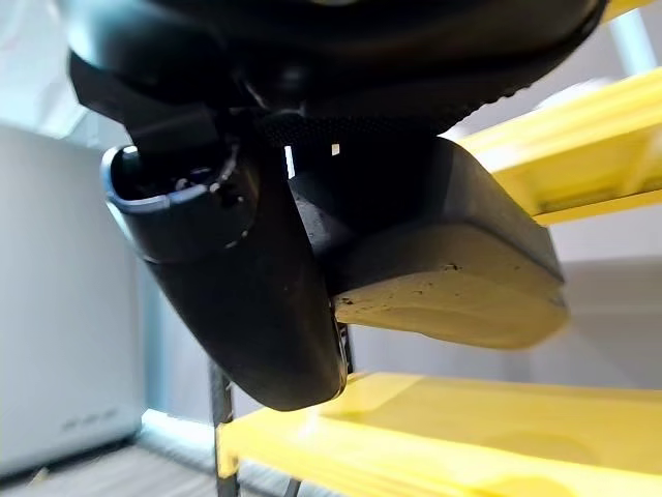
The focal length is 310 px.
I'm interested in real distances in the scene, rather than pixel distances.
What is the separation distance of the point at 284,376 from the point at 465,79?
0.079m

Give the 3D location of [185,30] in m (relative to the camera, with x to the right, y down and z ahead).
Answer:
(-0.019, -0.030, 0.042)

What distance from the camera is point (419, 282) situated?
0.284 ft

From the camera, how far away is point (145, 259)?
60 mm

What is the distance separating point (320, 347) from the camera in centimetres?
8.6

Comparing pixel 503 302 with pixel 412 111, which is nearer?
pixel 412 111

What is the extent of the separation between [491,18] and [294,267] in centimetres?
5.4

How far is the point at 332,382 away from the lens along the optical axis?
0.100m

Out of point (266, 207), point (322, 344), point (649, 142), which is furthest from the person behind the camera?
point (649, 142)

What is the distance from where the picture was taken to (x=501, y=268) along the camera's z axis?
0.315ft

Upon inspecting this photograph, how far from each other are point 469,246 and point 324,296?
42 mm

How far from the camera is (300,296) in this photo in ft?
0.242

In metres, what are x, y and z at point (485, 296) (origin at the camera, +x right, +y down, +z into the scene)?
(0.053, 0.013, 0.105)

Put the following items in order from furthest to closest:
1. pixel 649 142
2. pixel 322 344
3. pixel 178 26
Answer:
pixel 649 142
pixel 322 344
pixel 178 26

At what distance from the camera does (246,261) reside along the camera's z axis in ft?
0.205

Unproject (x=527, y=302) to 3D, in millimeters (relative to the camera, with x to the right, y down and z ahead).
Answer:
(75, 17, 118)

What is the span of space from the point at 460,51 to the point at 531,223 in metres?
0.102

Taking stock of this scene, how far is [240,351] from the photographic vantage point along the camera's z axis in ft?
0.253

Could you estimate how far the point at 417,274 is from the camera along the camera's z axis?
8.3cm

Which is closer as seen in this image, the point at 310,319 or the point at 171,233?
the point at 171,233

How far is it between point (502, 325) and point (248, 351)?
0.353 feet

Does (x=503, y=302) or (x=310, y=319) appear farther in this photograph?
(x=503, y=302)

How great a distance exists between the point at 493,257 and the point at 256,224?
0.070 m
